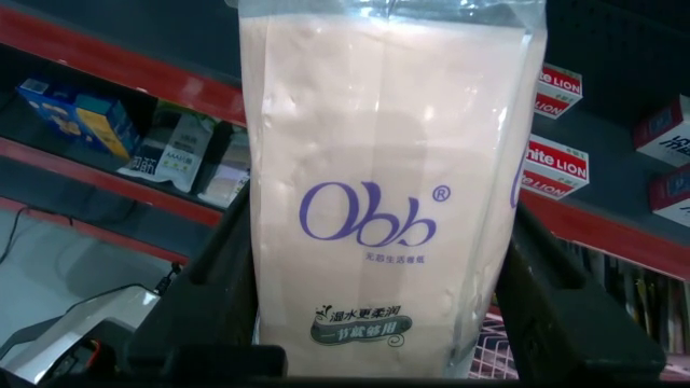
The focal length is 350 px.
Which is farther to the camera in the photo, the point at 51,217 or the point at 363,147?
the point at 51,217

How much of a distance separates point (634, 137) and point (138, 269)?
1262 mm

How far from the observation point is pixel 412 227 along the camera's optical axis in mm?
80

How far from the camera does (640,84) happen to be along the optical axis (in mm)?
481

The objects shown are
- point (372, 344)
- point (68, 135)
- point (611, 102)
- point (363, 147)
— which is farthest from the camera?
point (68, 135)

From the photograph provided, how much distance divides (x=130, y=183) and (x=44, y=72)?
244 mm

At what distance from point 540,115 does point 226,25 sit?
0.39 meters

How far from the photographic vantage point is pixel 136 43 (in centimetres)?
36.9

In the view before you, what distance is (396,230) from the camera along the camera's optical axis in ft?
0.26

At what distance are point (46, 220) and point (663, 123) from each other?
1.48 meters

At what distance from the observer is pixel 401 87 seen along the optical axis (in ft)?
0.23

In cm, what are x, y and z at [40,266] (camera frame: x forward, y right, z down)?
(108.2, -93.4, 21.7)

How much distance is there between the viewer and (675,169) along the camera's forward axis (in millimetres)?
437

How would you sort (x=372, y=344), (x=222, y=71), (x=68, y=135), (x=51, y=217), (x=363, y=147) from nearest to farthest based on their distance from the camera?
1. (x=363, y=147)
2. (x=372, y=344)
3. (x=222, y=71)
4. (x=68, y=135)
5. (x=51, y=217)

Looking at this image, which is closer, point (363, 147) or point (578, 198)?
point (363, 147)

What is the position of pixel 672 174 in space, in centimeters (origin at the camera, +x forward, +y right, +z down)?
(39.8, 37.6, -2.6)

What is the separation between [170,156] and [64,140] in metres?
0.23

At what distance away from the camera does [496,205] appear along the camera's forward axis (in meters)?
0.08

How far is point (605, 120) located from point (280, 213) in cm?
52.5

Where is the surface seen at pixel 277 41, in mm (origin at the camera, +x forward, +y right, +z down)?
(69, -13, -31)

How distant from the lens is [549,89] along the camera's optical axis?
1.299 feet

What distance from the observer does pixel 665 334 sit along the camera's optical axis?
0.86 meters

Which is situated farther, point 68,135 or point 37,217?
point 37,217
